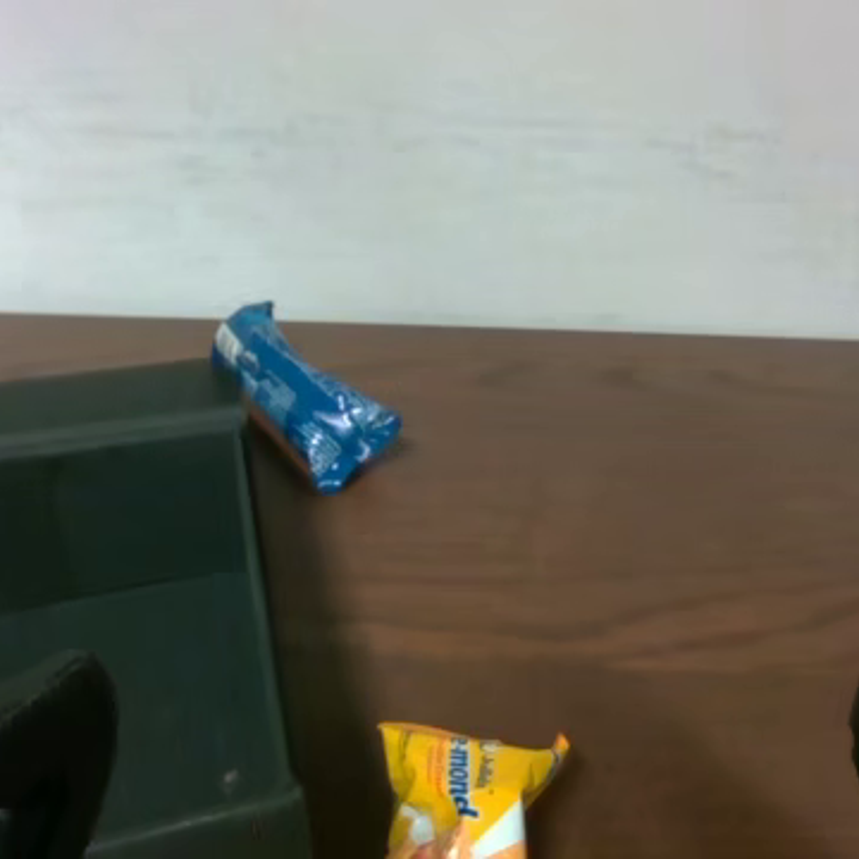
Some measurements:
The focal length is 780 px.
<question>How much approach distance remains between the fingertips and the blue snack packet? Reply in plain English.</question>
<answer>311mm forward.</answer>
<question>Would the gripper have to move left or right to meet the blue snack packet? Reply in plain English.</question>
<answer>I'd say left.</answer>
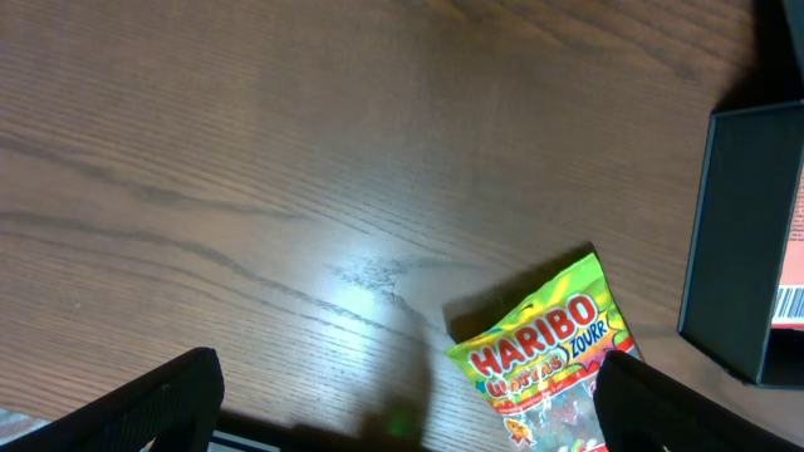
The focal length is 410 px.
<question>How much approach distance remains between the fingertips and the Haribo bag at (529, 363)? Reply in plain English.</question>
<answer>173mm forward.</answer>
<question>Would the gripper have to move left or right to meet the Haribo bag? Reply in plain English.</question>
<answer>I'd say right.</answer>
